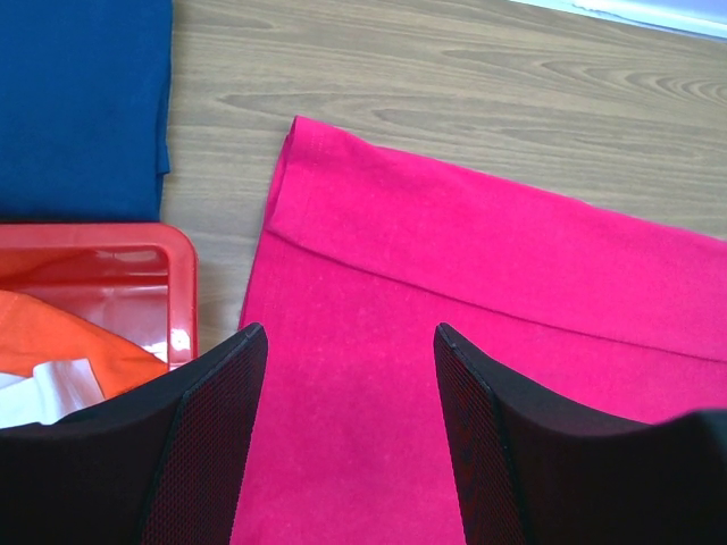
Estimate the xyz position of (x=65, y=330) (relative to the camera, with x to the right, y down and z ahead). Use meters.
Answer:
(-0.188, 0.033, 0.275)

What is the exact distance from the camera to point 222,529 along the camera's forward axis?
4.09 inches

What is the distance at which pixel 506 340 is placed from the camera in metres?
0.34

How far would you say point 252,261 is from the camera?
0.32 metres

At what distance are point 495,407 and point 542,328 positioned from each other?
11.63 inches

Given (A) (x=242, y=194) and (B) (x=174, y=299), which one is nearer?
(B) (x=174, y=299)

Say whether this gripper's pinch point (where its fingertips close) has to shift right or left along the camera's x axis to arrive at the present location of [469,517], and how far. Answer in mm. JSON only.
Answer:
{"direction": "right", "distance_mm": 30}

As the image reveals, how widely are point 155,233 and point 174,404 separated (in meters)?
0.18

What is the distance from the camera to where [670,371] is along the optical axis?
368mm

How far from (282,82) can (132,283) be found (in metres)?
0.19

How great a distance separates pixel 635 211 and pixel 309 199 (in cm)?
29.3

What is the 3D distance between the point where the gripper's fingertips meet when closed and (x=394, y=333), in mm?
182

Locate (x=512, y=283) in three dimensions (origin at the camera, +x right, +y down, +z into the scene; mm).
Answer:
(116, 4, 352)

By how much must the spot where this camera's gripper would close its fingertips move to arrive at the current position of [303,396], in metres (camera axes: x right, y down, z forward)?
(-0.037, 0.063, 0.157)

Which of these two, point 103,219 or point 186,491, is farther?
point 103,219

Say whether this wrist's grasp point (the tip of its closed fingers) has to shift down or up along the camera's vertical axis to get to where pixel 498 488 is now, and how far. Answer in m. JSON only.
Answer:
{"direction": "down", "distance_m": 0.018}

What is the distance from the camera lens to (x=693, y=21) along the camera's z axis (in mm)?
461

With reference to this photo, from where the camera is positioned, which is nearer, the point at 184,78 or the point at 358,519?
the point at 358,519

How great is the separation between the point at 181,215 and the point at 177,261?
3.80 inches

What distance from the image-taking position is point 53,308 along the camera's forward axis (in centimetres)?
27.8

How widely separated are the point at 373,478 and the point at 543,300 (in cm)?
18.9

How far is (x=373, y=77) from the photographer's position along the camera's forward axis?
373 mm

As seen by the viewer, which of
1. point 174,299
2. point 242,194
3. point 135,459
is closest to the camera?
point 135,459

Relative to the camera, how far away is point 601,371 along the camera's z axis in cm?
35.5

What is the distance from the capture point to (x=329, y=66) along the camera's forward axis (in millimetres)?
366

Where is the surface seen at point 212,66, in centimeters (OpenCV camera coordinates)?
(-12.0, -16.6, 34.6)

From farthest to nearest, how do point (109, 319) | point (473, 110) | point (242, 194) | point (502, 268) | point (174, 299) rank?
1. point (473, 110)
2. point (502, 268)
3. point (242, 194)
4. point (109, 319)
5. point (174, 299)
